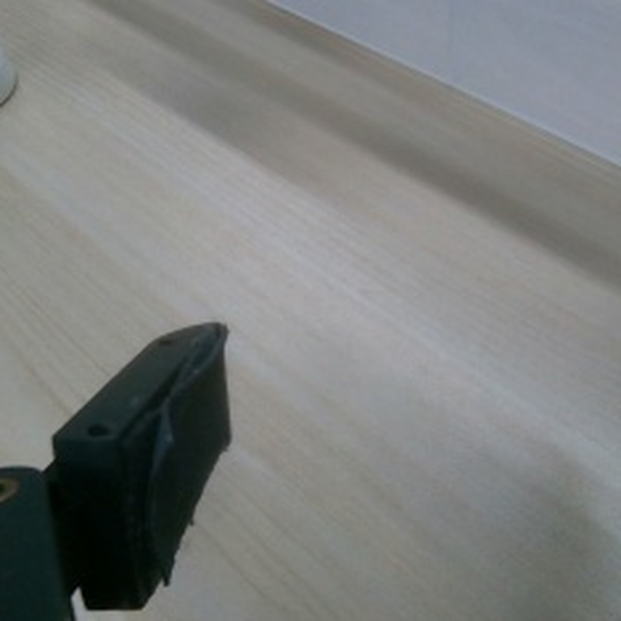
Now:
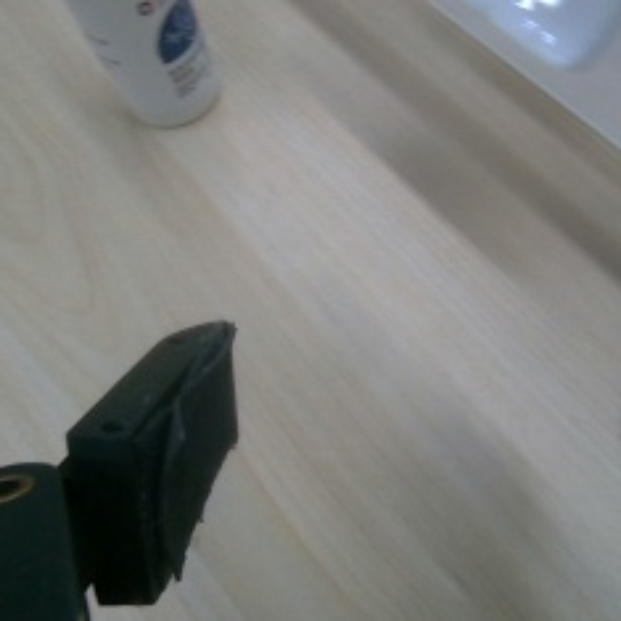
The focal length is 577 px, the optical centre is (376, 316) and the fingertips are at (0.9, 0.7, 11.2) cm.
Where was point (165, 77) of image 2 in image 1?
out of view
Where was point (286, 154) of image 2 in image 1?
[83, 122]
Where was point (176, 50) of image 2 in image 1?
out of view
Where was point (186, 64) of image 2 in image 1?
out of view
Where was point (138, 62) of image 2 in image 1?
out of view
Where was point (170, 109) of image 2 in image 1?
out of view
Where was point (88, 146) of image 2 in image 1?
out of view
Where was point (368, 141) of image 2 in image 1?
[160, 97]
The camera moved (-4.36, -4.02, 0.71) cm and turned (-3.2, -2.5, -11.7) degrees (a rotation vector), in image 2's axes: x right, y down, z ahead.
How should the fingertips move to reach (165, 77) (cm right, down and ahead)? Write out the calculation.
Same point in image 1: out of view, so can't triangulate
Depth ~ 16.4 cm
Right of the camera = (x - centre x) * depth / focal length = (165 - 376) * 16.4 / 577 = -6.0 cm
Down from the camera = (y - centre y) * depth / focal length = (77 - 316) * 16.4 / 577 = -6.8 cm
From the fingertips = (right, down, depth) - fingertips = (-6.0, -6.8, 16.4) - (0.9, 0.7, 11.2) = (-6.9, -7.5, 5.2) cm
If I closed now, would that point be between the fingertips? no
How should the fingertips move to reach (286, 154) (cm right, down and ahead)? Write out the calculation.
Same point in image 1: (83, 122)
Lens distortion: small
Without the rotation = (83, 122) rotated by (3.2, 2.5, 11.7) degrees = (156, 36)
Disparity in x = 156 - 286 = -130 px
Pixels from centre = 156 - 376 = -220 px
Depth = (focal length * move right - pixels from centre * move ahead) / disparity = (577 * (-4.36) - (-220) * 0.71) / (-130) = (-2515.72 - (-156.2)) / (-130) = -2359.52 / (-130) = 18.2 cm
Right of the camera = (x - centre x) * depth / focal length = (286 - 376) * 18.2 / 577 = -2.8 cm
Down from the camera = (y - centre y) * depth / focal length = (154 - 316) * 18.2 / 577 = -5.1 cm
From the fingertips = (right, down, depth) - fingertips = (-2.8, -5.1, 18.2) - (0.9, 0.7, 11.2) = (-3.7, -5.8, 7.0) cm
If I closed now, would that point be between the fingertips? no
